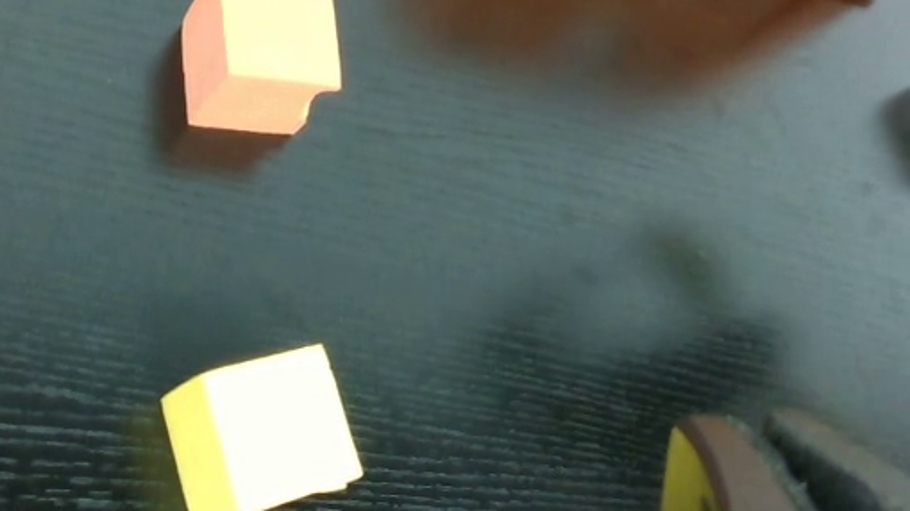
For a 4 inches opening, is the yellow cube at column 256, row 429 narrow enough?

yes

The yellow cube at column 256, row 429 to the orange cube at column 260, row 29, how far? Tell me briefly.

That's roughly 4.6 inches.

